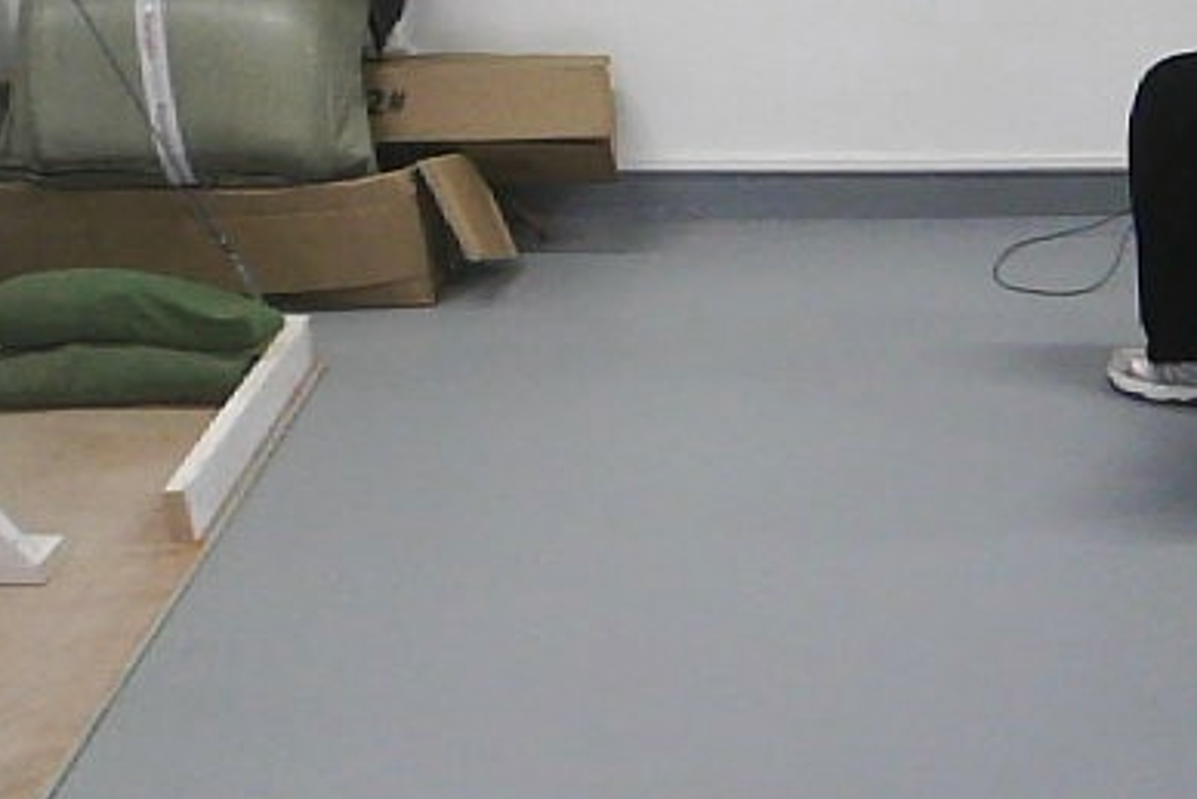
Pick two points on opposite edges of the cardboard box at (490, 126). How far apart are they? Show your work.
Physical size ≈ 23.4 cm
Endpoints: (490, 57), (490, 180)
Apparent size = 180 − 57 = 123 px
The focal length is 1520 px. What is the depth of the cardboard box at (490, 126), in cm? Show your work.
Depth = focal length × physical size ÷ apparent size = 1520 × 23.4 ÷ 123 = 289.2 cm
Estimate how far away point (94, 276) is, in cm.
240.0
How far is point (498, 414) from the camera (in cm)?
243.9
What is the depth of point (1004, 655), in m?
1.812
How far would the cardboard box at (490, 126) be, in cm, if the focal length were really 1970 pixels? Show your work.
Depth = focal length × physical size ÷ apparent size = 1970 × 23.4 ÷ 123 = 374.8 cm
